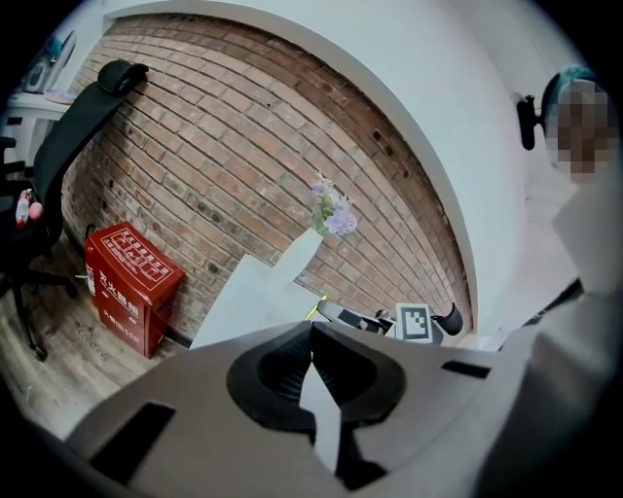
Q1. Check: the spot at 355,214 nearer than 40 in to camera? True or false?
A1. true

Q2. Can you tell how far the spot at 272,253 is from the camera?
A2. I'd say 20.7 in.

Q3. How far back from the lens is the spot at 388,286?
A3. It's about 27.2 in away.

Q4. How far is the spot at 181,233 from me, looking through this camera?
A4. Around 17.3 in.

